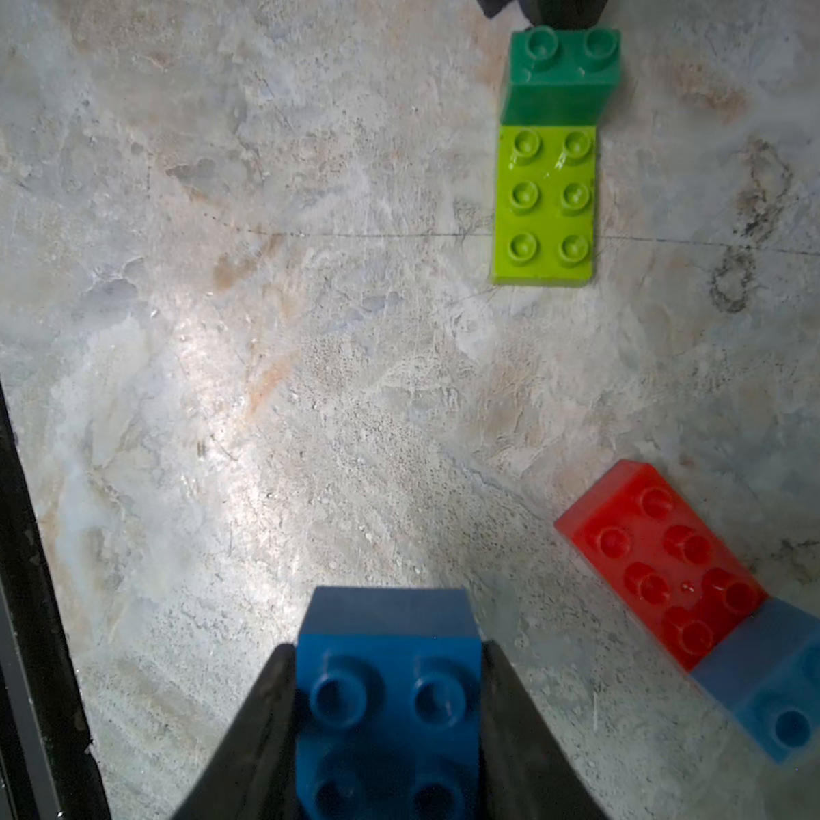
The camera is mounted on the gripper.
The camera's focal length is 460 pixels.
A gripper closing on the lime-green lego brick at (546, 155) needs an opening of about 3cm.
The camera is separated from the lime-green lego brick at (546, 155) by 16cm.
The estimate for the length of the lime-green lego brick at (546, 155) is 5cm.
